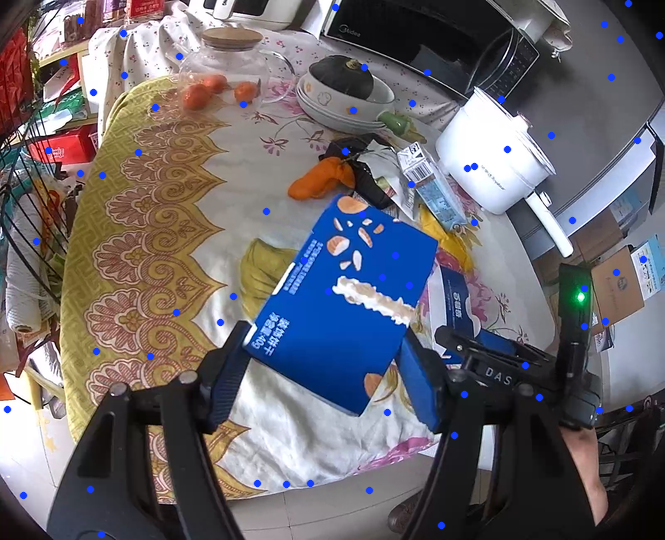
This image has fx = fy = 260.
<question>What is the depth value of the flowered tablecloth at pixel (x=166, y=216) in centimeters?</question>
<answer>~21.2 cm</answer>
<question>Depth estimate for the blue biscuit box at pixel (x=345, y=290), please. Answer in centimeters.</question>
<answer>~10.3 cm</answer>
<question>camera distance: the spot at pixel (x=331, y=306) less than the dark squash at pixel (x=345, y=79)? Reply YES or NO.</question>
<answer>YES</answer>
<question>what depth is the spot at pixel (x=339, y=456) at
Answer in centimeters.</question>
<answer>~16.9 cm</answer>
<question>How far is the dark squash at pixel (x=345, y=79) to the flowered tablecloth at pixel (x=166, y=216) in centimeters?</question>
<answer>~29.9 cm</answer>
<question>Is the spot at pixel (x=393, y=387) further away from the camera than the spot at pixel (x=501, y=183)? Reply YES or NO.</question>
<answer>NO</answer>
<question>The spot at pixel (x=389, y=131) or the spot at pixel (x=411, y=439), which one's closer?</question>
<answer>The spot at pixel (x=411, y=439)</answer>
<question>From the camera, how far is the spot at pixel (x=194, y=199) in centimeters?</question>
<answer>~23.3 cm</answer>
